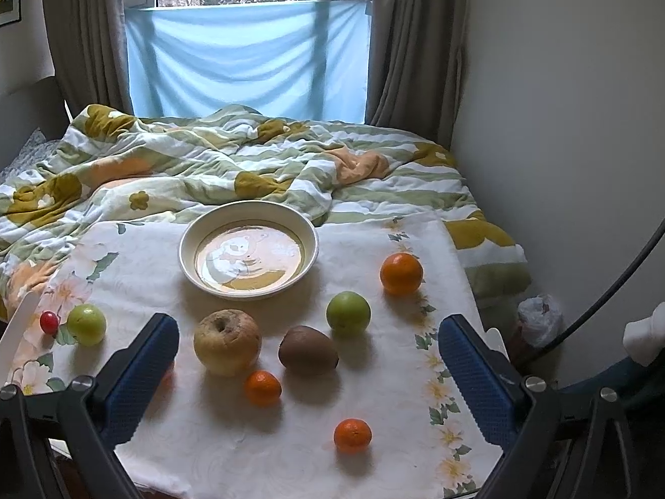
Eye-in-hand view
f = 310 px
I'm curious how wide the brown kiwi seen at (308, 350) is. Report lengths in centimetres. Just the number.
6.4

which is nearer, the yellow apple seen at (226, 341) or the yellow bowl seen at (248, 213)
yellow apple

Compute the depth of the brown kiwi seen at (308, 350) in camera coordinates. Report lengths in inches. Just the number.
11.9

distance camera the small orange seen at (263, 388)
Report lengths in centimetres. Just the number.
27.0

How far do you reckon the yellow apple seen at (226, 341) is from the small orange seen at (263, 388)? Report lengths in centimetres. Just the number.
5.8

